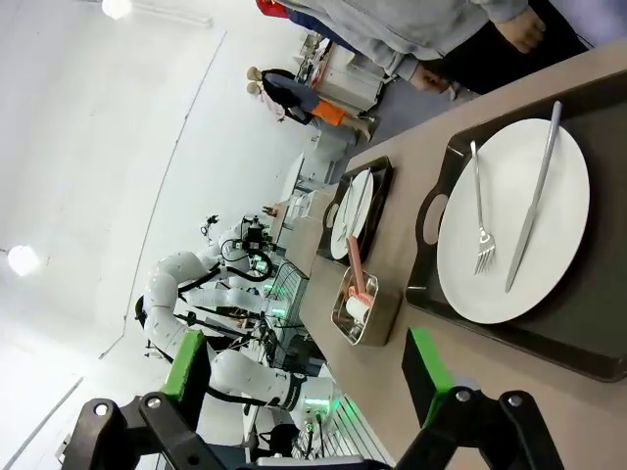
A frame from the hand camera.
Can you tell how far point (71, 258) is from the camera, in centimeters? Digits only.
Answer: 389.8
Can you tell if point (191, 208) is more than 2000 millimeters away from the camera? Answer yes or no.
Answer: yes
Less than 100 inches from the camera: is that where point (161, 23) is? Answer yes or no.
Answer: no
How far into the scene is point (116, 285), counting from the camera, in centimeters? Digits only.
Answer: 418.8
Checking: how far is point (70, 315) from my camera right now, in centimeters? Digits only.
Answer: 399.0
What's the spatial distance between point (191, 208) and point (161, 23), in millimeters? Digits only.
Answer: 2561
